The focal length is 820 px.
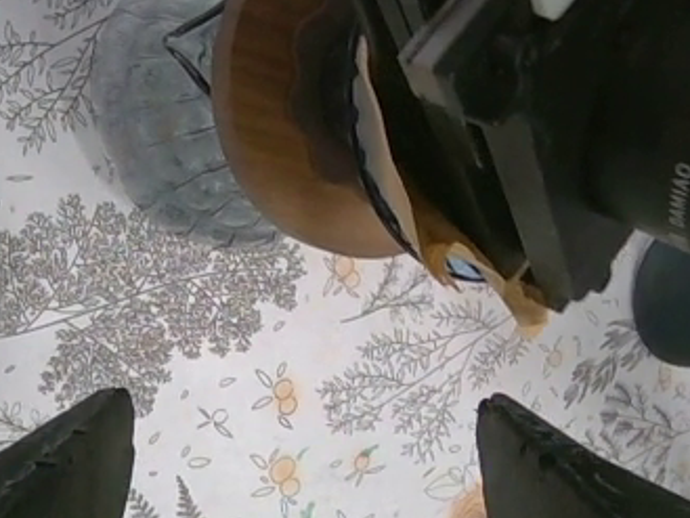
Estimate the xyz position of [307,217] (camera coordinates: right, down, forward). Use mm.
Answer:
(-10, -11, 223)

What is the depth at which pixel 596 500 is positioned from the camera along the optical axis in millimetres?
91

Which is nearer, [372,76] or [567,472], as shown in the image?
[567,472]

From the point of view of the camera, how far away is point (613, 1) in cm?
12.9

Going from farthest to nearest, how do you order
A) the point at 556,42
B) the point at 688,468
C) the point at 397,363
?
the point at 688,468 > the point at 397,363 > the point at 556,42

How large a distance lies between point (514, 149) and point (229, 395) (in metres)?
0.234

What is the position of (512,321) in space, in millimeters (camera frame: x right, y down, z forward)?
(88, 34, 435)

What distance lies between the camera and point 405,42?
134 millimetres

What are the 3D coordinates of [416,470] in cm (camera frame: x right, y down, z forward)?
(3.5, 10.5, 40.3)

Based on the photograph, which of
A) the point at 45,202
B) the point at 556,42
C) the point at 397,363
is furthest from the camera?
the point at 397,363

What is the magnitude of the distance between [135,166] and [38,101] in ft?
0.138

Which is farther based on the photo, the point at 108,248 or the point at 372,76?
the point at 108,248

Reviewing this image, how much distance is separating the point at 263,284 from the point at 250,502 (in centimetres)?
9.6

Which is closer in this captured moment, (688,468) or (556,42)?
(556,42)

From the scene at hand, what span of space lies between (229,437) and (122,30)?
16.9cm

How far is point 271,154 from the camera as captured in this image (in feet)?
0.708

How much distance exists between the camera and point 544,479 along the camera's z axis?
0.106 m

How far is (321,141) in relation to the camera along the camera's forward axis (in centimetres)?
21.7

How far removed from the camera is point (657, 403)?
19.84 inches

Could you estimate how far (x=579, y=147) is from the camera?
14.2 cm

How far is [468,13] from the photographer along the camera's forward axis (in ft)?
0.395

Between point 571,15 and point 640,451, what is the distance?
43.1 centimetres
